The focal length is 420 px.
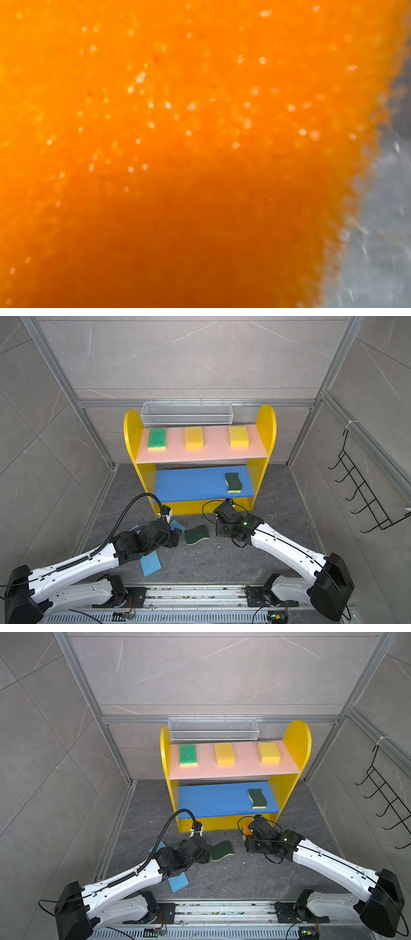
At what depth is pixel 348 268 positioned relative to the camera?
0.747 ft

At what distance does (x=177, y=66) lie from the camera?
0.060 m

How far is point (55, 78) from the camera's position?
0.060 metres

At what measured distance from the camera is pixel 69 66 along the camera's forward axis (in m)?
0.060

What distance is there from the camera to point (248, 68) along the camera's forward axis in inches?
2.41

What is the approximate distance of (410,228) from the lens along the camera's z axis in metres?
0.225

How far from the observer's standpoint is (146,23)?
5.9 centimetres

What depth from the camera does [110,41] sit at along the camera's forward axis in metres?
0.059

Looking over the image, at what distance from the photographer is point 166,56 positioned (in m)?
0.060
